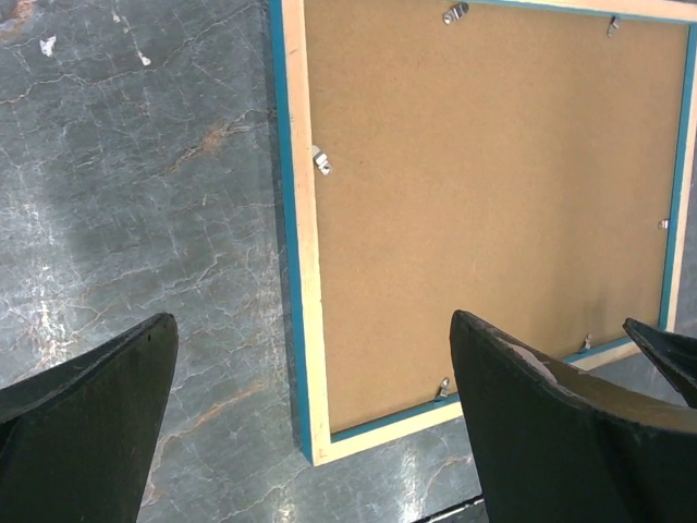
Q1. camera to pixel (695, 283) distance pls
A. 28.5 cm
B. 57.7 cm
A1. B.

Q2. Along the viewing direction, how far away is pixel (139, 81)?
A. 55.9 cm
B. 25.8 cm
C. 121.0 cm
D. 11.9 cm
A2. B.

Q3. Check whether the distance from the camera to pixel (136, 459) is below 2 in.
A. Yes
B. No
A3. B.

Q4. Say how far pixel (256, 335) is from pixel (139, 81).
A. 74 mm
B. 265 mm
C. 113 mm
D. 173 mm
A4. D.

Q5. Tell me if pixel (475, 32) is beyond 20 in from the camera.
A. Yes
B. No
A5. B.

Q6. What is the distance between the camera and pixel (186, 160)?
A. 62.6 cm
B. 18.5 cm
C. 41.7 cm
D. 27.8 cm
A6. D.

